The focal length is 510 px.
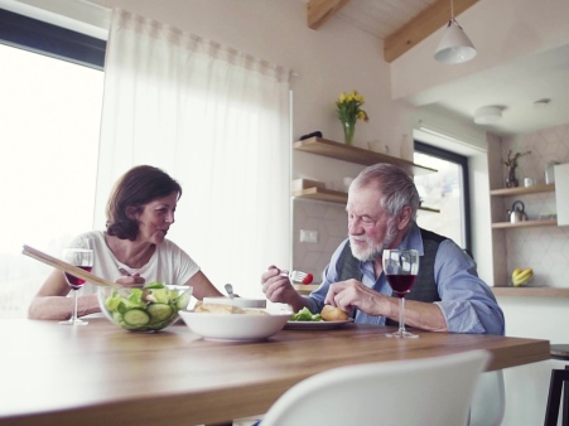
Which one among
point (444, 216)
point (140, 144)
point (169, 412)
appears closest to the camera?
point (169, 412)

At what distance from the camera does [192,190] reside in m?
3.01

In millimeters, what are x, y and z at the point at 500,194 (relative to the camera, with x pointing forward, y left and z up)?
(5688, -2374, 202)

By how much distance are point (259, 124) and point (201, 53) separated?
0.59m

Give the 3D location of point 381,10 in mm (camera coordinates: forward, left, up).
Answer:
(4224, -799, 1668)

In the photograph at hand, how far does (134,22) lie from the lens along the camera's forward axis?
2844 mm

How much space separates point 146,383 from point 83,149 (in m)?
2.60

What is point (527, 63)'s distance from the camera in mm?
3783

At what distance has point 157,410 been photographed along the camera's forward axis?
0.49 meters

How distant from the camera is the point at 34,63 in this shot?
9.21ft

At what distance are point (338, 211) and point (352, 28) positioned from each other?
1581 mm

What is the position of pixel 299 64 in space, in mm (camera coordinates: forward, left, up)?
(3852, -113, 1119)

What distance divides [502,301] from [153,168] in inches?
75.5

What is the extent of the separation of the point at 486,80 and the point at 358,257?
2979 mm

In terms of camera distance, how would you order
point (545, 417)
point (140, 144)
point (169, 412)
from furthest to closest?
point (140, 144)
point (545, 417)
point (169, 412)

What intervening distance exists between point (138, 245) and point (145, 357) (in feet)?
4.72

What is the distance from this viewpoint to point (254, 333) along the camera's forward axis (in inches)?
38.5

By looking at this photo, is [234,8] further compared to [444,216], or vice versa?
[444,216]

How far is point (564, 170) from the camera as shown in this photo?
500 cm

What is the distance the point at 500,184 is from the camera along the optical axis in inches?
234

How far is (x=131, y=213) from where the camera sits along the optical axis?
6.90 ft

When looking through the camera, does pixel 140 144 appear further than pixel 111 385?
Yes

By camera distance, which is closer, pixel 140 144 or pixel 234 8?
pixel 140 144
